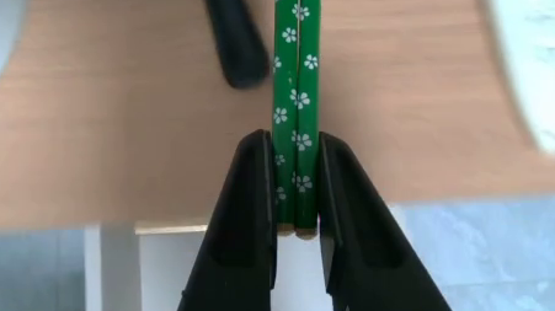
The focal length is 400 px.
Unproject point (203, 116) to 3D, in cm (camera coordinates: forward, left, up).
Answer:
(17.7, 3.3, 1.7)

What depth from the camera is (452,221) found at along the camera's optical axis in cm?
89.8

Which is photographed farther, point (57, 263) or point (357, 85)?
point (57, 263)

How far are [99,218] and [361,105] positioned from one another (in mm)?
124

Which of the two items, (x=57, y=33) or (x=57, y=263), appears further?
(x=57, y=263)

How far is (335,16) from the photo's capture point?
186mm

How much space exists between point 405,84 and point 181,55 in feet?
0.33

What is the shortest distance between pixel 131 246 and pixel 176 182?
37.7 centimetres

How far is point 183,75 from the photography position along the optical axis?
0.18 metres

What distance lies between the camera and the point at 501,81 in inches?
7.19

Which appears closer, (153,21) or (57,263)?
(153,21)

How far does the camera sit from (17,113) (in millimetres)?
173

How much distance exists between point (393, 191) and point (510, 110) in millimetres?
64

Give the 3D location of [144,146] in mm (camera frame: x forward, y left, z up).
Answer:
(174, 58, 4)

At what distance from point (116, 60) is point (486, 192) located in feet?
0.58

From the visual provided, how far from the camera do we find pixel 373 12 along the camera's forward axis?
7.37 inches

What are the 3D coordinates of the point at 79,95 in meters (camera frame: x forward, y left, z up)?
(0.176, 0.088, 0.027)

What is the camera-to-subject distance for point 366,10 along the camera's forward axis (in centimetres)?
18.7

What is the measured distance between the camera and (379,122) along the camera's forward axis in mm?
179

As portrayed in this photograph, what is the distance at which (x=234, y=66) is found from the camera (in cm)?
17.2

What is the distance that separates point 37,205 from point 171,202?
58 mm
